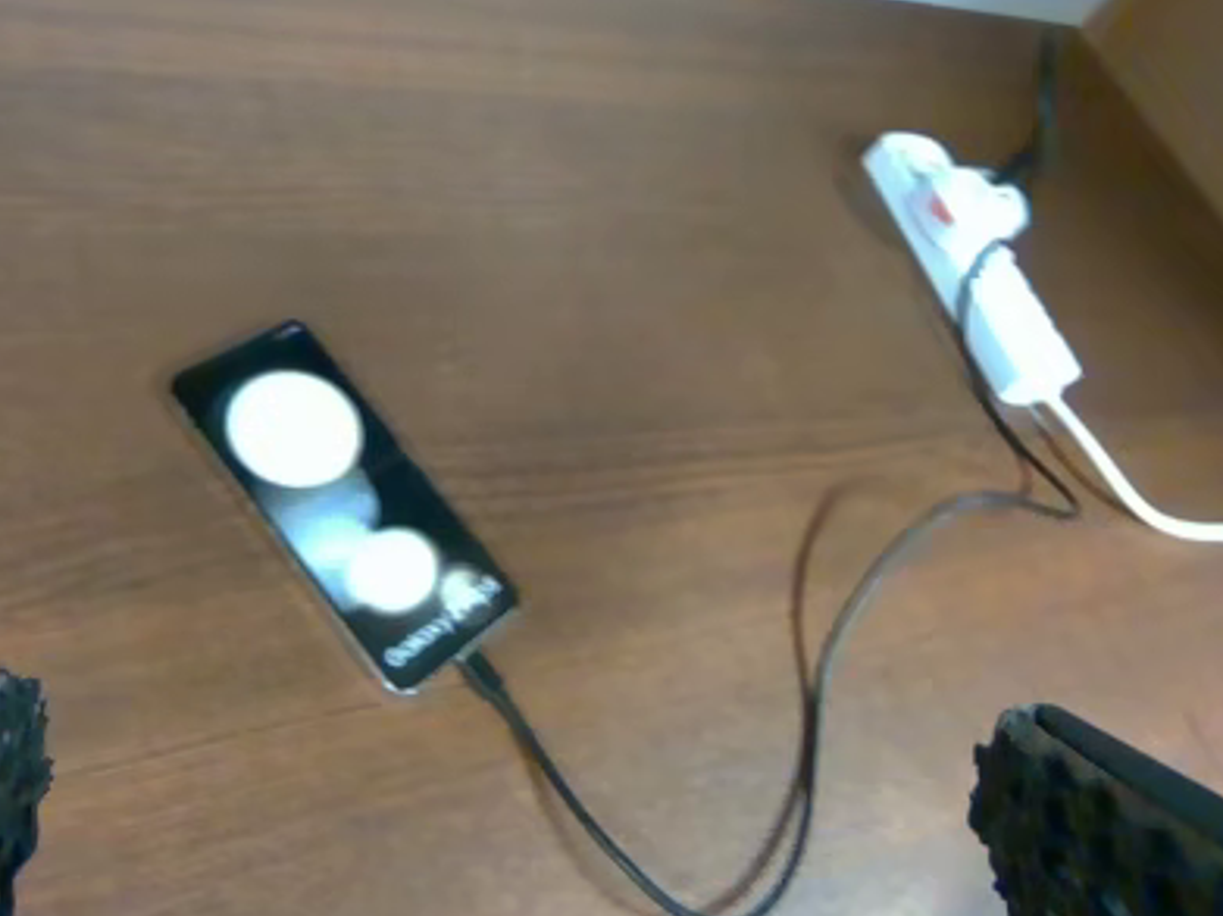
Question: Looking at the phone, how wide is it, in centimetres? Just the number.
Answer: 6.6

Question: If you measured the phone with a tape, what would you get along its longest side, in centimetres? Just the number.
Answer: 16.4

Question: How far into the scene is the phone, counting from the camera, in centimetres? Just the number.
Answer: 41.7

